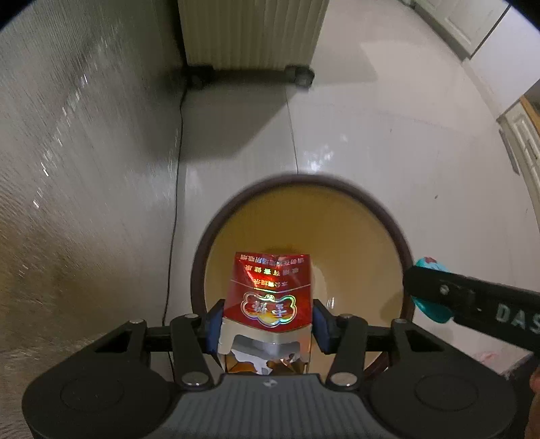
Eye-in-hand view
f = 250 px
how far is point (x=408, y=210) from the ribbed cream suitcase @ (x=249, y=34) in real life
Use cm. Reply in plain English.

As the crow flies, the ribbed cream suitcase @ (x=249, y=34) to point (x=408, y=210) is 59.8 centimetres.

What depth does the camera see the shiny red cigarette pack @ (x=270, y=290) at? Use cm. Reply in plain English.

Along the camera's viewing axis, the shiny red cigarette pack @ (x=270, y=290) is 12.9 centimetres out.

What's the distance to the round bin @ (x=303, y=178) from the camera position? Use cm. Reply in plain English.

Relative to the camera, the round bin @ (x=303, y=178) sits at a depth of 27.0 centimetres.

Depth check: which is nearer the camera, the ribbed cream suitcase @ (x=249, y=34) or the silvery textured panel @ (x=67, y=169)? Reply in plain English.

From the camera's viewpoint, the closer of the ribbed cream suitcase @ (x=249, y=34) and the silvery textured panel @ (x=67, y=169) is the silvery textured panel.

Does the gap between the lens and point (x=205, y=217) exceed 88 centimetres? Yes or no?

No.

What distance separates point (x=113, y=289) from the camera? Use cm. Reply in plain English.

Point (x=113, y=289) has a depth from the camera of 24.6 centimetres.

